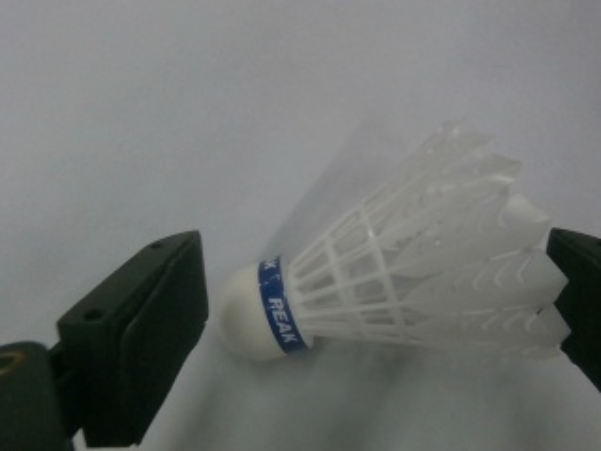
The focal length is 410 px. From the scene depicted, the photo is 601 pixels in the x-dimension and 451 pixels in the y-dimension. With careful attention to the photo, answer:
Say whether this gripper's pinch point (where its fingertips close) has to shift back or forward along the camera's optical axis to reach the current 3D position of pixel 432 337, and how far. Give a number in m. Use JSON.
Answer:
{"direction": "back", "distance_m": 0.021}

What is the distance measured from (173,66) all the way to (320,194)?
0.078 m

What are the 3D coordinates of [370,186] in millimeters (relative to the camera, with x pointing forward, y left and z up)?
(143, -25, 14)

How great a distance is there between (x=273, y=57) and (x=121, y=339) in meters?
0.133

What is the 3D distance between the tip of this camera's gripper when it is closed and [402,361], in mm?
36

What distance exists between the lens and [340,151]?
14.9 cm

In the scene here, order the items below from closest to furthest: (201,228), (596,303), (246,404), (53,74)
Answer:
1. (596,303)
2. (246,404)
3. (201,228)
4. (53,74)

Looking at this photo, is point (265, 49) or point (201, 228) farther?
point (265, 49)

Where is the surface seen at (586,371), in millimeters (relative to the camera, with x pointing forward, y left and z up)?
(75, -56, -29)

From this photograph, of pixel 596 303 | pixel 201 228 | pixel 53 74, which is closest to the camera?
pixel 596 303

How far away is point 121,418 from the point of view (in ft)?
0.209

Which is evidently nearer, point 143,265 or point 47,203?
point 143,265

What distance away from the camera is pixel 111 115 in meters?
0.152

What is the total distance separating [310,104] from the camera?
0.513 ft

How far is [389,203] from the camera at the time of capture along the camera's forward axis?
9.7 centimetres

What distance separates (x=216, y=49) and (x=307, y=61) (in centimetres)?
3.6

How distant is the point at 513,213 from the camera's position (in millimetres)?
79

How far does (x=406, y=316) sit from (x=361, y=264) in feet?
0.051

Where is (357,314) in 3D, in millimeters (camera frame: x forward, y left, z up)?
(95, -14, -21)

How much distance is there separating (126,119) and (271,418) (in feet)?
0.370

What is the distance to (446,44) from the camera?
17.1 cm

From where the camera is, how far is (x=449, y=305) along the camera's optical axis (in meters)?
0.085

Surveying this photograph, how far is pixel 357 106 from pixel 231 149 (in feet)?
0.167

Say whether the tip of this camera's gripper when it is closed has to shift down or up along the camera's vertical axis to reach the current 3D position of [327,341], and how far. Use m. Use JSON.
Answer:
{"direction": "down", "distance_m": 0.027}

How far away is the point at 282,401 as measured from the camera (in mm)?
116

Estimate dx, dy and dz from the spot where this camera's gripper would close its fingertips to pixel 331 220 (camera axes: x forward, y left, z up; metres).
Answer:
(0.025, 0.008, 0.009)

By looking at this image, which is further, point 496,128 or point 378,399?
point 496,128
